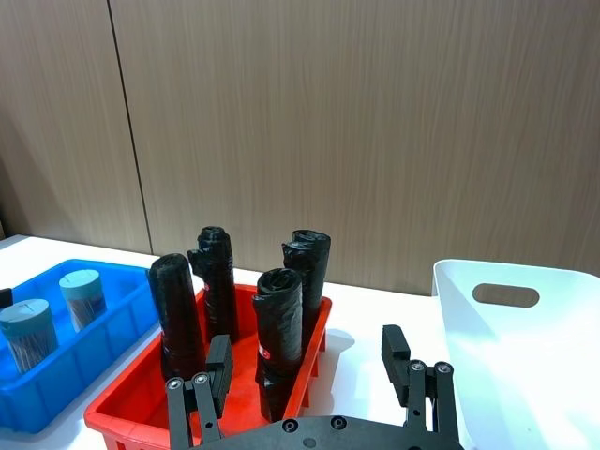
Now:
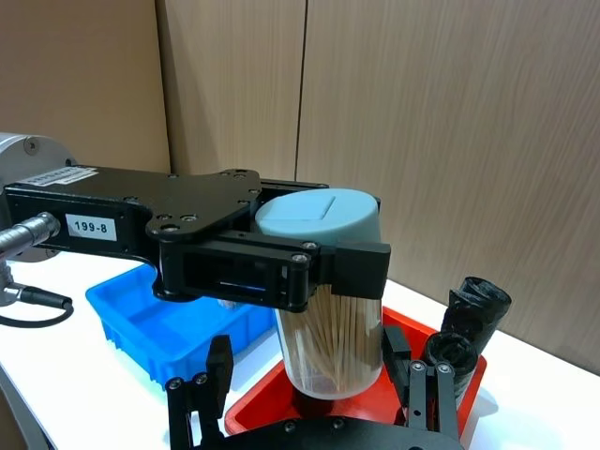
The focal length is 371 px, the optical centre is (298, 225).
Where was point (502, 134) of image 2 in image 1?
[305, 120]
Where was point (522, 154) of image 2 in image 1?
[323, 132]
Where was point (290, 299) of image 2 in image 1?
moved
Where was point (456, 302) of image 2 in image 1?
[289, 252]
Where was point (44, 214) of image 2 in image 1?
out of view
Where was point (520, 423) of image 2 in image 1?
[372, 346]
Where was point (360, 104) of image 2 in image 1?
[186, 116]
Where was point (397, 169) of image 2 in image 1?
[232, 168]
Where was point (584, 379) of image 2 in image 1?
[415, 302]
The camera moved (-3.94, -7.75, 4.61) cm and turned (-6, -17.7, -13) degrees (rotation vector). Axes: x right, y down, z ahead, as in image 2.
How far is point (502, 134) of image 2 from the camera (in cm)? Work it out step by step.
In image 1: (305, 120)
Lens distortion: small
Corrected for the turn = (305, 120) rotated by (6, 17.7, 13) degrees = (457, 87)
Shift in y = 87 - 134 = -47 px
Pixels from centre = 87 - 225 = -138 px
Depth = (focal length × move down - pixels from centre × move ahead) / shift = (371 × (-7.75) - (-138) × 4.61) / (-47) = (-2875.25 - (-636.18)) / (-47) = -2239.07 / (-47) = 47.6 cm
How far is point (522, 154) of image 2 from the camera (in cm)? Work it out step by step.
In image 1: (323, 132)
Lens distortion: small
Corrected for the turn = (323, 132) rotated by (6, 17.7, 13) degrees = (475, 103)
Shift in y = 103 - 154 = -51 px
Pixels from centre = 103 - 225 = -122 px
Depth = (focal length × move down - pixels from centre × move ahead) / shift = (371 × (-7.75) - (-122) × 4.61) / (-51) = (-2875.25 - (-562.42)) / (-51) = -2312.83 / (-51) = 45.3 cm
